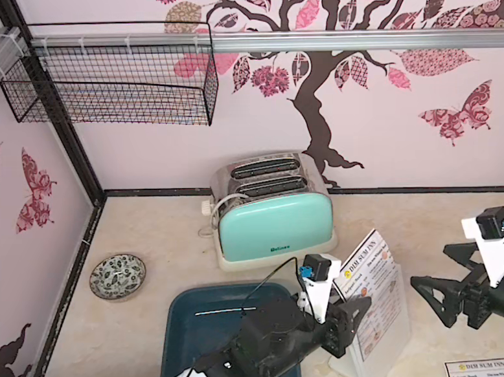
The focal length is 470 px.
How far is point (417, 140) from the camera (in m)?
1.18
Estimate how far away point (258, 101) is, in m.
1.08
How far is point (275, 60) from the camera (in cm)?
100.8
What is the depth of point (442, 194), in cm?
123.8
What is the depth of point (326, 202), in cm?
99.7
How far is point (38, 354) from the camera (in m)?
1.00
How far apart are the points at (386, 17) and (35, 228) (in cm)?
85.2
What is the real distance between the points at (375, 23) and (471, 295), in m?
0.63
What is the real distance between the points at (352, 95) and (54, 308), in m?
0.84
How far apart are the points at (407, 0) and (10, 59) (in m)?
0.75
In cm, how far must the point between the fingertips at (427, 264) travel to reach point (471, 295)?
10.5
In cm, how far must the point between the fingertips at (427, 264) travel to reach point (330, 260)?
14.0
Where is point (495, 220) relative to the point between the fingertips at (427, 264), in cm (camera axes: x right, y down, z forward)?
4.5, -5.8, -12.3
